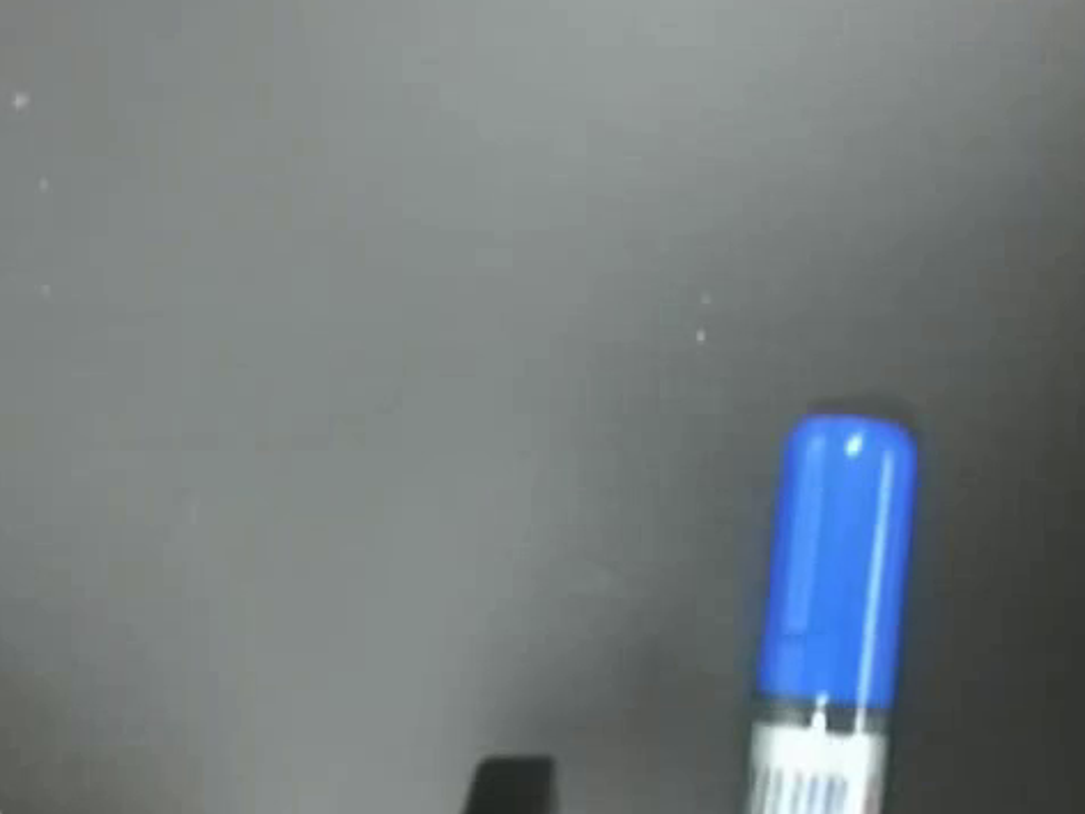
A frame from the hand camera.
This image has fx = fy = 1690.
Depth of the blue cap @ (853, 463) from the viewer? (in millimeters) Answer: around 215 mm
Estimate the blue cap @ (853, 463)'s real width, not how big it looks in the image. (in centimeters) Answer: around 1.7 cm
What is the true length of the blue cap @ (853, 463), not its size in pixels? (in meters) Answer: around 0.037 m
